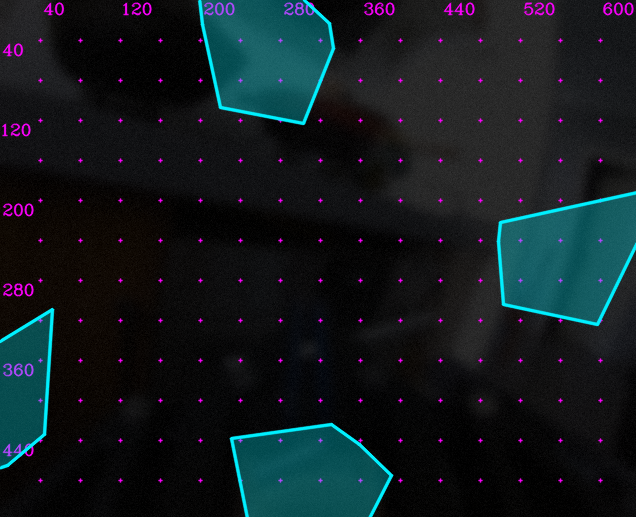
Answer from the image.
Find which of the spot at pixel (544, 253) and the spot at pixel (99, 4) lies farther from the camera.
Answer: spot at pixel (544, 253)
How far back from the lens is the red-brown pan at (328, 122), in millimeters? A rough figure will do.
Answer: 646
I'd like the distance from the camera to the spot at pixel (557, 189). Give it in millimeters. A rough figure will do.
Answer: 2906
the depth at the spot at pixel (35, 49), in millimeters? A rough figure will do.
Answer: 438
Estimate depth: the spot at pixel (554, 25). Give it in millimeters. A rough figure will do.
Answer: 813
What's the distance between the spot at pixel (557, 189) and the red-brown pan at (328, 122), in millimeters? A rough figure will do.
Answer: 3329
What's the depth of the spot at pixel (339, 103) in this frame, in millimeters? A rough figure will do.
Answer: 632
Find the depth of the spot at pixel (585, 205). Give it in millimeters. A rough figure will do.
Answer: 3005
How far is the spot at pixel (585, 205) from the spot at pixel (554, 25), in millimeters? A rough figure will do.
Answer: 3060
